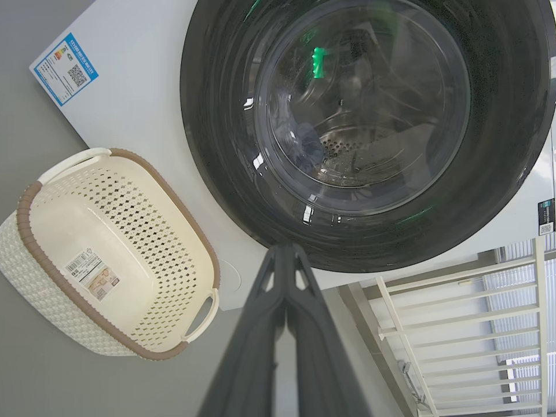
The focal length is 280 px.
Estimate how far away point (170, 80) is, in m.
0.405
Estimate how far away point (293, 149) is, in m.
0.458
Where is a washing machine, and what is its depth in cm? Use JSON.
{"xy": [402, 134], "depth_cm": 41.2}
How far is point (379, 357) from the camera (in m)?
1.696
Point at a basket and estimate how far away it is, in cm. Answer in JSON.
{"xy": [104, 256], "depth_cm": 47.2}
